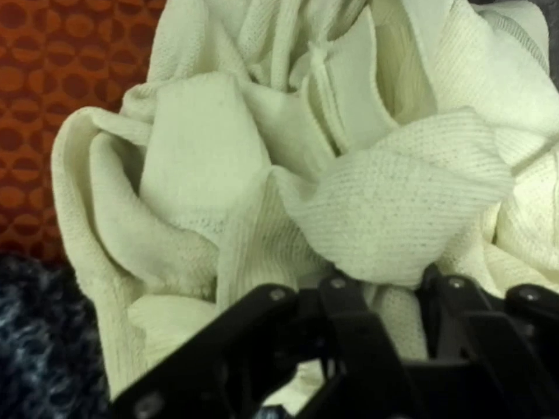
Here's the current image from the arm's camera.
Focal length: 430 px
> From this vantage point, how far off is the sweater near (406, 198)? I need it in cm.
~13.3 centimeters
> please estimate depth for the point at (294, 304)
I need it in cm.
~11.9 centimeters
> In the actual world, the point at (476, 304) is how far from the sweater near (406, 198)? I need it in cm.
~3.7 centimeters
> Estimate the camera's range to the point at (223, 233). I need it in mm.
~173 millimeters
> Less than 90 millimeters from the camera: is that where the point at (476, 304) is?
no
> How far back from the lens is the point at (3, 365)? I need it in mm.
~202 millimeters
